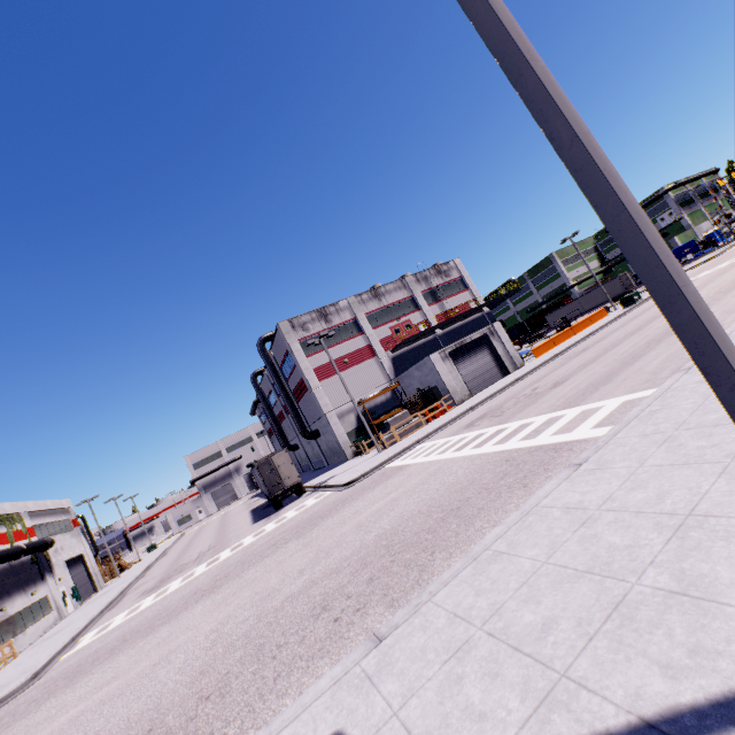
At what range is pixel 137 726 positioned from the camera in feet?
23.3

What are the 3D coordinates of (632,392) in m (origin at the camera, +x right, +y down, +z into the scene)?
(7.99, 0.75, 11.09)

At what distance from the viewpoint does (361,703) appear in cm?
427

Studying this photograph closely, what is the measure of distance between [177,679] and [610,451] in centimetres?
1055

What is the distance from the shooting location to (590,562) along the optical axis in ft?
14.9

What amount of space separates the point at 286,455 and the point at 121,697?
65.6 feet

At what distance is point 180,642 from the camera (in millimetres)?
10500

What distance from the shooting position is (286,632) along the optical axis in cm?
767

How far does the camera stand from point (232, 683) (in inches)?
267

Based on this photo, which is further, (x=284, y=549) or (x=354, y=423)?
(x=354, y=423)

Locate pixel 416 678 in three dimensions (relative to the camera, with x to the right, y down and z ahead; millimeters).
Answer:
(559, 3556, 4207)

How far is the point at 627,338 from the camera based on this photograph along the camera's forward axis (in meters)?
21.0

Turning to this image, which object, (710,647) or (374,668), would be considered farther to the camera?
(374,668)

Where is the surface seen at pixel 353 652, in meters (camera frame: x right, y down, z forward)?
(-0.21, 4.08, 5.25)

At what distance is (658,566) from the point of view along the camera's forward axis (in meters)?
3.95

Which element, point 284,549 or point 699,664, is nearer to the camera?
point 699,664

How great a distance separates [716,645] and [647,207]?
98.6m

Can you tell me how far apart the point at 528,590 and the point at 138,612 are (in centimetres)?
2097

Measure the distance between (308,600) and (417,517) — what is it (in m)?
3.48

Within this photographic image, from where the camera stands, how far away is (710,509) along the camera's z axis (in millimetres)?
4363

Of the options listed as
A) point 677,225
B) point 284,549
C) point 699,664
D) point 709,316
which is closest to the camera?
point 709,316

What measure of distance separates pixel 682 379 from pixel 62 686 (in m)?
21.3

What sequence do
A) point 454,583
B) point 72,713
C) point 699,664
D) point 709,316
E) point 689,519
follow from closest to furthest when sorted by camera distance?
point 709,316
point 699,664
point 689,519
point 454,583
point 72,713
